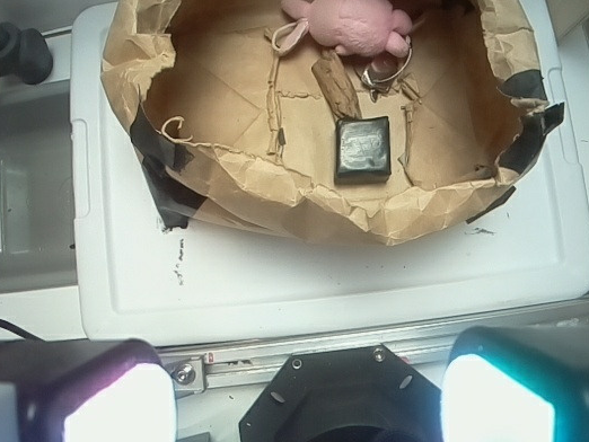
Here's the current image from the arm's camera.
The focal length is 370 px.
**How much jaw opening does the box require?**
Something like 3.9 cm.

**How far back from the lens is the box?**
Depth: 27.5 cm.

